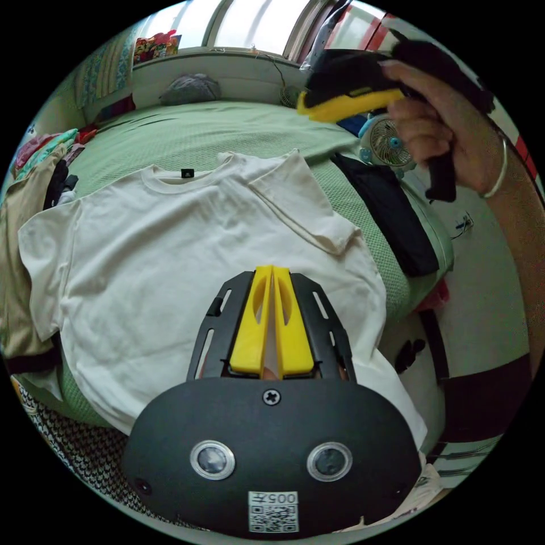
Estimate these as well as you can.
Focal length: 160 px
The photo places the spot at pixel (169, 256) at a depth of 19.3 centimetres.
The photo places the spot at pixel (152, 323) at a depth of 15.7 centimetres.
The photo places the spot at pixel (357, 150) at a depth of 59.3 centimetres.
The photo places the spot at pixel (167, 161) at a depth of 25.8 centimetres.
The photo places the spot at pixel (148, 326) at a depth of 15.4 centimetres.
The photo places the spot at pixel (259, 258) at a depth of 22.3 centimetres.
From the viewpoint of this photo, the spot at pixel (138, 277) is 16.9 centimetres away.
